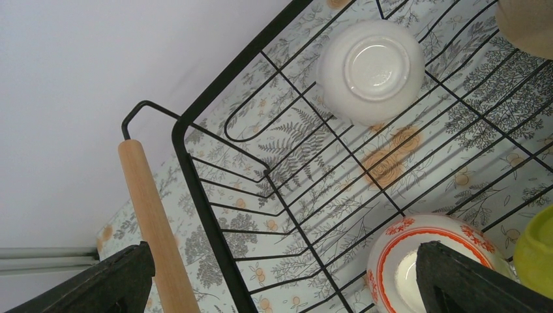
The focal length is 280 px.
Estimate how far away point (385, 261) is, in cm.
22.8
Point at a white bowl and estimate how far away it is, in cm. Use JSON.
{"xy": [371, 60], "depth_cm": 26.3}
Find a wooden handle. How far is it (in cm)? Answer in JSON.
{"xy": [177, 297], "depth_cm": 16.5}
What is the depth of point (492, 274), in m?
0.066
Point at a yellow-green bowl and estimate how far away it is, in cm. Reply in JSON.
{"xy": [533, 257], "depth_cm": 17.5}
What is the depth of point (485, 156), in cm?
27.3
